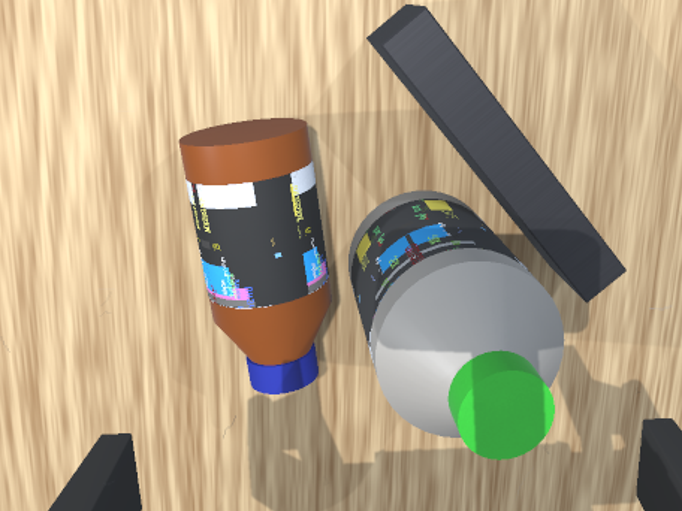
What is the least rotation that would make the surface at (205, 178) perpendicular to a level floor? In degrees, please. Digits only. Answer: 51
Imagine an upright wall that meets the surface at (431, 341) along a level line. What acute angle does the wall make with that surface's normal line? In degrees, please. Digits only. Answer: 52
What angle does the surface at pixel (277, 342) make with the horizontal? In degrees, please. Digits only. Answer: 30
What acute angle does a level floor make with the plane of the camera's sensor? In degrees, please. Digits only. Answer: 20
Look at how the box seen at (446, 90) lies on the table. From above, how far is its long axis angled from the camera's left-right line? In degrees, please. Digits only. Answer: 50
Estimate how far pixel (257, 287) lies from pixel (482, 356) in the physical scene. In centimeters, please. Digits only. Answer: 10.2
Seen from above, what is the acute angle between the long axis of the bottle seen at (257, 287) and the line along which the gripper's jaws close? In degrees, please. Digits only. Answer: 85
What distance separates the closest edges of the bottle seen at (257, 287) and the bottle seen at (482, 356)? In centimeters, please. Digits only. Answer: 1.0
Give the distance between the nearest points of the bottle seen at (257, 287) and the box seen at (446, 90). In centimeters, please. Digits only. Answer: 4.1
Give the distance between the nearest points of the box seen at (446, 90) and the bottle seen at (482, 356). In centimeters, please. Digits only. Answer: 1.1
